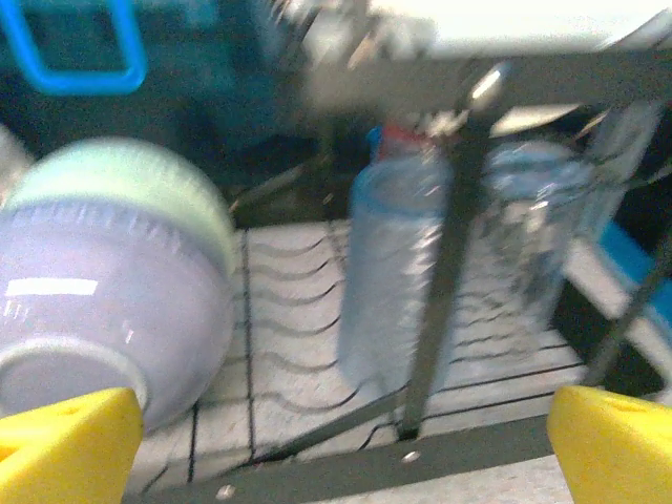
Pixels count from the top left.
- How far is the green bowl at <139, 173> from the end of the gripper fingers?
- 213 millimetres
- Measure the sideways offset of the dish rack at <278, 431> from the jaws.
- left: 43 millimetres
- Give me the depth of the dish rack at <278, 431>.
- 283 millimetres
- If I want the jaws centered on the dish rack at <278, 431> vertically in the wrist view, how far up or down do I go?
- down: 161 millimetres
